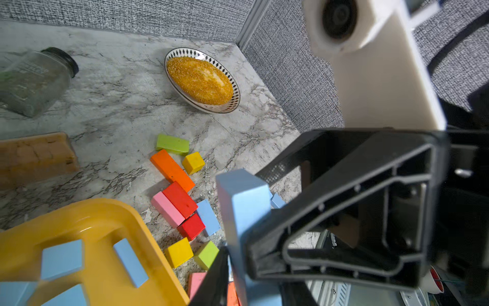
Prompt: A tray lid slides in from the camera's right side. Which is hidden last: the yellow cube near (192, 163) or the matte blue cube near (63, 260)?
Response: The matte blue cube

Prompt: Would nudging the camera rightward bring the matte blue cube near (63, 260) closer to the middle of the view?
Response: No

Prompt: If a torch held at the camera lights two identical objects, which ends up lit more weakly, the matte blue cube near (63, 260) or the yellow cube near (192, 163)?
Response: The yellow cube

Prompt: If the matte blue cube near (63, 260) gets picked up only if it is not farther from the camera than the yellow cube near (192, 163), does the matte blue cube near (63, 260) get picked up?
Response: Yes

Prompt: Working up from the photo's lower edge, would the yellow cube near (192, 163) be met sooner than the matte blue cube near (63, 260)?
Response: No

